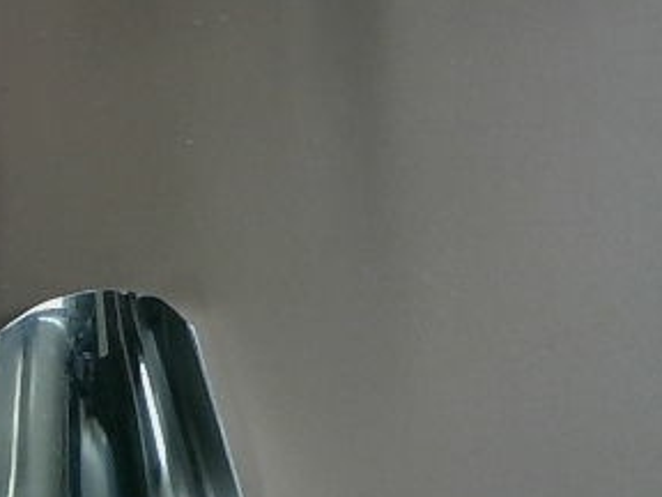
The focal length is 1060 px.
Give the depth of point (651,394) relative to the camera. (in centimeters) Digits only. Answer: 37.2
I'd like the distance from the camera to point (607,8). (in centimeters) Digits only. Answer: 36.7
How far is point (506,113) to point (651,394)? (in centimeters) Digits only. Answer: 10.8
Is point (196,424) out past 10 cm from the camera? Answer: yes
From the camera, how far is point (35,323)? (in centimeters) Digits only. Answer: 35.3
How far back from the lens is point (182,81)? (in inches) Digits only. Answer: 14.4
